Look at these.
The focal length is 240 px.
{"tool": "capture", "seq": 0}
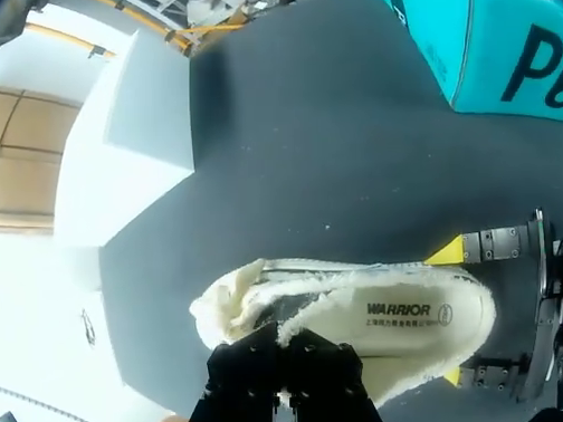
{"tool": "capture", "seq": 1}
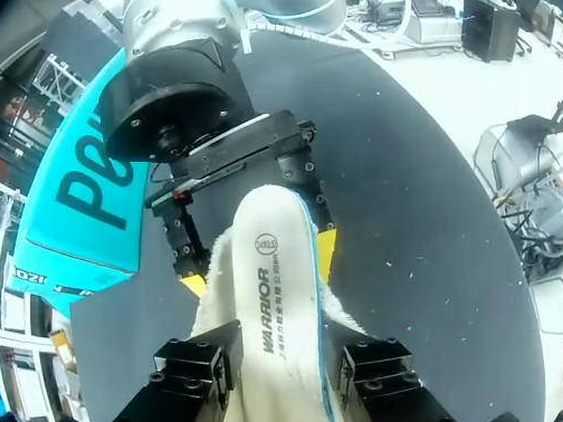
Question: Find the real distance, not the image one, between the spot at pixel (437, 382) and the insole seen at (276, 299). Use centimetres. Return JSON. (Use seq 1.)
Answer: {"result_cm": 13.7}

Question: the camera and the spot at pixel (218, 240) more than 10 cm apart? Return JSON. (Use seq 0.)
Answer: {"result": true}

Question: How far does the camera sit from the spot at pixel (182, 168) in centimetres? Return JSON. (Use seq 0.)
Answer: {"result_cm": 29.4}

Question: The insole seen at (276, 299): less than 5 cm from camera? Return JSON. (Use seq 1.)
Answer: {"result": false}

